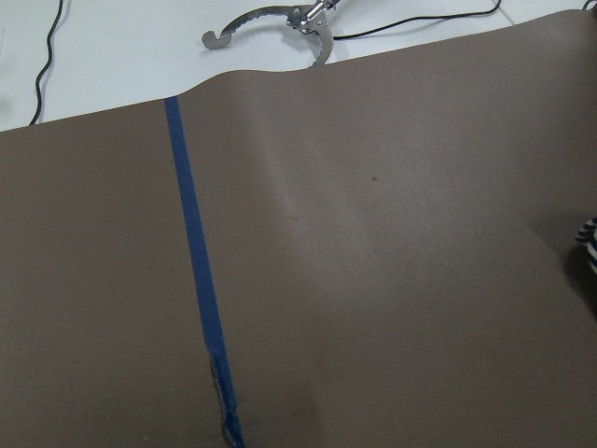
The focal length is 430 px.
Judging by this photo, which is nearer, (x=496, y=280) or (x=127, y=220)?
(x=496, y=280)

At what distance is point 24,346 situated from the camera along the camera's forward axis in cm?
23.7

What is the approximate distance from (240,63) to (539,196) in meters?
0.363

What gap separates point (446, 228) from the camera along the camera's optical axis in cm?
26.8

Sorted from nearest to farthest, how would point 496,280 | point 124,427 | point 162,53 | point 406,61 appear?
1. point 124,427
2. point 496,280
3. point 406,61
4. point 162,53

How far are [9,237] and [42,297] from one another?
0.052 metres

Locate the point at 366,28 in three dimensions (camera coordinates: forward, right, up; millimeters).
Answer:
(540, 84, 247)

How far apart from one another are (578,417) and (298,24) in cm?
46.7

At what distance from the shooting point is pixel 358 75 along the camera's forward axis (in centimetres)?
33.9

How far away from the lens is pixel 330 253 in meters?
0.261

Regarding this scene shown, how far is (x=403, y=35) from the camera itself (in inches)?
20.93

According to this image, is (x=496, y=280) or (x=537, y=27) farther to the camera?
(x=537, y=27)

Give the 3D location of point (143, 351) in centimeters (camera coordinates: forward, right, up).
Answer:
(23.4, -8.4, -6.7)

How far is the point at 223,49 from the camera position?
519mm

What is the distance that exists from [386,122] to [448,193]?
0.071 metres

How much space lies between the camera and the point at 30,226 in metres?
0.276

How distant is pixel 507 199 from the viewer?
278 mm

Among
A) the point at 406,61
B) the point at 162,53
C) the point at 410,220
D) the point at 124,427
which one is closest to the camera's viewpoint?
the point at 124,427

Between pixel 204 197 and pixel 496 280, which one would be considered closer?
pixel 496 280

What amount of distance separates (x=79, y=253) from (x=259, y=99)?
165 millimetres

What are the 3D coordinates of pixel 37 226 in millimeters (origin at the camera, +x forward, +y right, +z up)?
(276, -166, 0)

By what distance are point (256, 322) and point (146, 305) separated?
0.064 m

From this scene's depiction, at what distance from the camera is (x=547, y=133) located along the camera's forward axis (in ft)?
1.001
